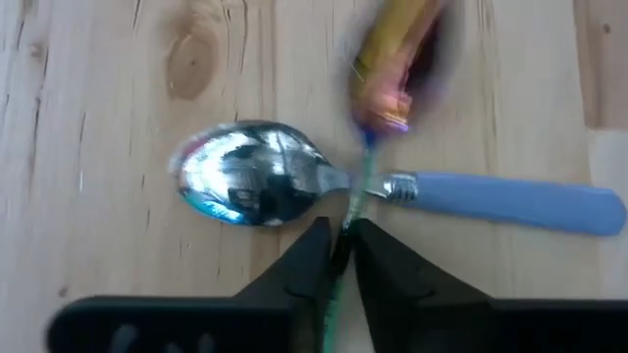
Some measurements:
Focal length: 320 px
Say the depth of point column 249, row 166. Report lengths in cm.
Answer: Depth: 8.2 centimeters.
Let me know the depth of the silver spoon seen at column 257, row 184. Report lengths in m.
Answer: That's 0.082 meters.
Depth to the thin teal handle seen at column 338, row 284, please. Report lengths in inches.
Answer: Around 3.6 inches.
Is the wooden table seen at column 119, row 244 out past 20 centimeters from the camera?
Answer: No.
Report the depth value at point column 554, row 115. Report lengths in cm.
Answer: Depth: 10.4 centimeters.
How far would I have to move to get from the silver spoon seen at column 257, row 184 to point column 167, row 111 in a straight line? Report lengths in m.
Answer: Around 0.036 meters.
